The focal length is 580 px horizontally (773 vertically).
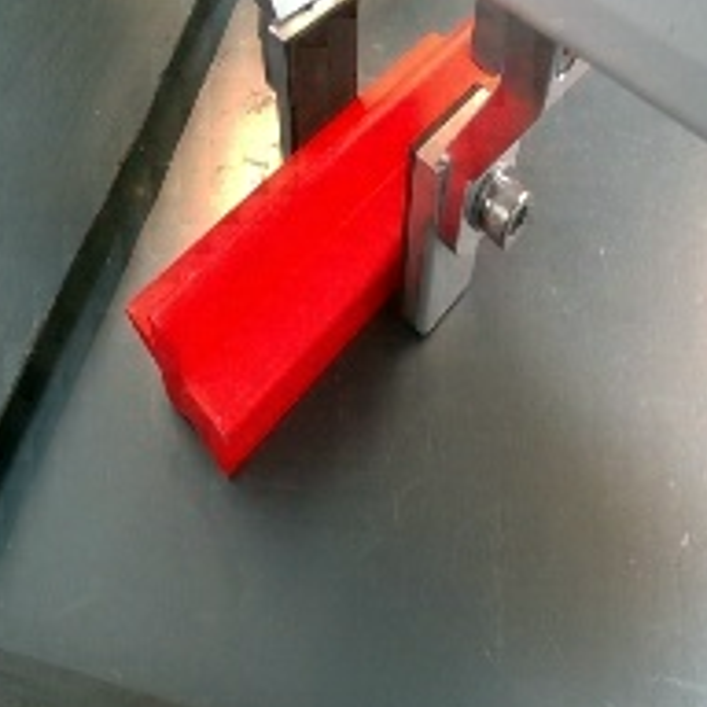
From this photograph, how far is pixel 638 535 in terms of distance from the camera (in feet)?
0.38

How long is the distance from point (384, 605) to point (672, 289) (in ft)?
0.31

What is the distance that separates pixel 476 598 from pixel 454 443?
26 mm

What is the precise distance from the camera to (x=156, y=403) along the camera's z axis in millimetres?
135

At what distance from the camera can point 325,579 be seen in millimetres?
115

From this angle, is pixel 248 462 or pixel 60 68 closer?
pixel 248 462

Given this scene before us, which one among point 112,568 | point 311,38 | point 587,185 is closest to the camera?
point 112,568

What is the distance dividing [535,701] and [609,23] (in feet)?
0.28

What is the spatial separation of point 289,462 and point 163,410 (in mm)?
32

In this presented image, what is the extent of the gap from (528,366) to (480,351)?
1.1cm

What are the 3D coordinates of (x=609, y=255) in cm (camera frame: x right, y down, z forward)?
(6.6, -1.9, 14.9)

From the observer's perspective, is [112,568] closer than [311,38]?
Yes

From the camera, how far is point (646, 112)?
0.17m

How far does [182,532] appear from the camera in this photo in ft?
0.40

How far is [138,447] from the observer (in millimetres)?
130

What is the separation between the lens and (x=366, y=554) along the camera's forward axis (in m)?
0.12

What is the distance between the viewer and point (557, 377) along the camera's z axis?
0.438 ft

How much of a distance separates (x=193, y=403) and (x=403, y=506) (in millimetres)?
50

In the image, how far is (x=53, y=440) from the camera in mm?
131

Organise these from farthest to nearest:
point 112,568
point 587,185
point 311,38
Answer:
point 587,185 > point 311,38 > point 112,568

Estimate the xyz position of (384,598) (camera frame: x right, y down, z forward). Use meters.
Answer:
(0.006, 0.036, 0.113)

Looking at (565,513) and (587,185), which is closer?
(565,513)

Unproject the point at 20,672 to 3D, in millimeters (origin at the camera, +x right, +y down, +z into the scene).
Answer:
(-57, 41, 98)
